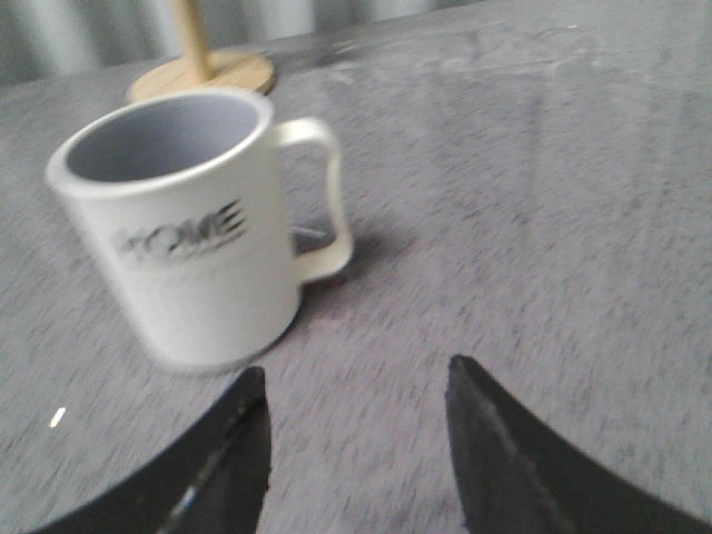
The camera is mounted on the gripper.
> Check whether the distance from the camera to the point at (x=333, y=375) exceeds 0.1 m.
yes
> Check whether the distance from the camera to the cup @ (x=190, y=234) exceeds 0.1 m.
yes
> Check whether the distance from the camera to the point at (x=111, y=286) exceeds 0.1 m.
yes
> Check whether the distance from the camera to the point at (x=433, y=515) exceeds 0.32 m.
no
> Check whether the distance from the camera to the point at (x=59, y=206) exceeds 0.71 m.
no
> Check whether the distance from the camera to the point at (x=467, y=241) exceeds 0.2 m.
yes
